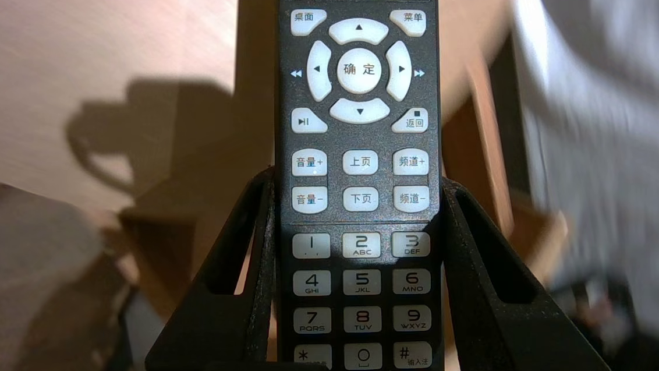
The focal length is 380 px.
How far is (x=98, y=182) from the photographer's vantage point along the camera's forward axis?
7.54 inches

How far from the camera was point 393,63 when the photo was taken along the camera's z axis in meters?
0.091

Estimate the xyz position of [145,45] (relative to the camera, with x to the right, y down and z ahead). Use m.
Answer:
(-0.089, -0.067, 0.185)

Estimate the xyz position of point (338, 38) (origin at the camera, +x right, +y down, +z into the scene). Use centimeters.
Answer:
(0.2, -3.4, 9.0)

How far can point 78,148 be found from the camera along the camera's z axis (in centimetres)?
18.5

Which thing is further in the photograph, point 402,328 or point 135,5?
point 135,5

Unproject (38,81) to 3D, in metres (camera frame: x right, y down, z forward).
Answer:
(-0.133, -0.047, 0.174)

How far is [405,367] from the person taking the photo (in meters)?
0.088

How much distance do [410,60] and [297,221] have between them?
1.81 inches

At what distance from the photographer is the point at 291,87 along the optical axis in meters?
0.091

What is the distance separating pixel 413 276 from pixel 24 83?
0.625 feet

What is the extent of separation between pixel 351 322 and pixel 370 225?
23 mm

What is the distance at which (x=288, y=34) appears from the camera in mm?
91

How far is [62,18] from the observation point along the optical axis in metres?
0.173

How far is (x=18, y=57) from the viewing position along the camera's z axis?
0.171 metres

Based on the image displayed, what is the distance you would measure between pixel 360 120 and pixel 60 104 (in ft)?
0.527

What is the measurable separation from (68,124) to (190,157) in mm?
57

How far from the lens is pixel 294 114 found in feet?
0.299

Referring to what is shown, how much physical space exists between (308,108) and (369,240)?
0.035 meters

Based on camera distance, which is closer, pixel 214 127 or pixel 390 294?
pixel 390 294

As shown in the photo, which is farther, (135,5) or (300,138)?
(135,5)
